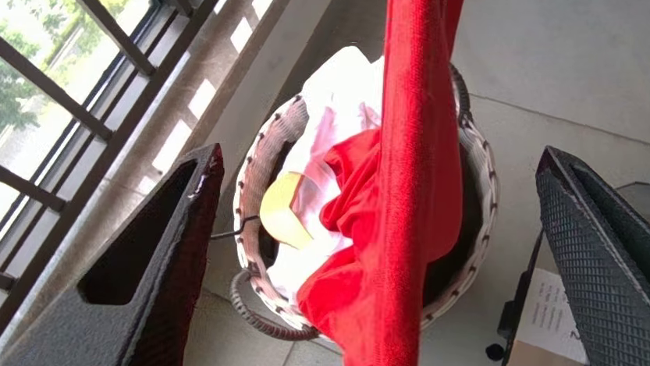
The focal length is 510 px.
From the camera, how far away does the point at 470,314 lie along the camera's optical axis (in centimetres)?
97.6

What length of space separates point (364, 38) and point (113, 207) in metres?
0.735

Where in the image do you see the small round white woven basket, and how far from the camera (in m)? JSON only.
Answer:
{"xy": [481, 181], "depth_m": 0.673}

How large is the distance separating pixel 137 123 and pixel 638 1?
3.760ft

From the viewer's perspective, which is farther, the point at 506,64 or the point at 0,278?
the point at 506,64

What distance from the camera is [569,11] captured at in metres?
1.191

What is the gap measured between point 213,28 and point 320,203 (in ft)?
1.399

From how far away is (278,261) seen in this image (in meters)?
0.715

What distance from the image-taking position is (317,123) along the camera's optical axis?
745mm

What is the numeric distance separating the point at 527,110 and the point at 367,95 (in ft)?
1.820

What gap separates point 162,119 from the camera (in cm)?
87.3

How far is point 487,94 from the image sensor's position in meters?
1.151

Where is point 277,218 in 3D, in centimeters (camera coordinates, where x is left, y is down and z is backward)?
(6.6, 4.9, -70.3)

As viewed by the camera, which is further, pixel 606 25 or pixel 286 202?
pixel 606 25

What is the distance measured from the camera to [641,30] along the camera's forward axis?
1.135 meters

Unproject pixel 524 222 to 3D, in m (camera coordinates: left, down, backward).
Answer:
(-0.408, 0.080, -1.025)

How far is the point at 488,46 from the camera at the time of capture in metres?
1.197
